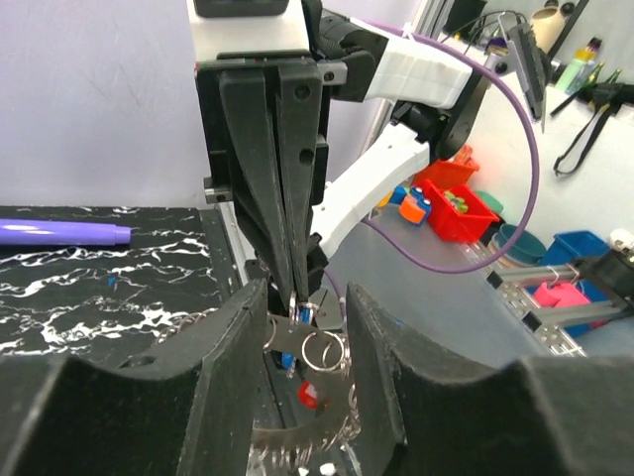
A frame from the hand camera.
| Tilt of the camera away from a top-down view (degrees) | 54 deg |
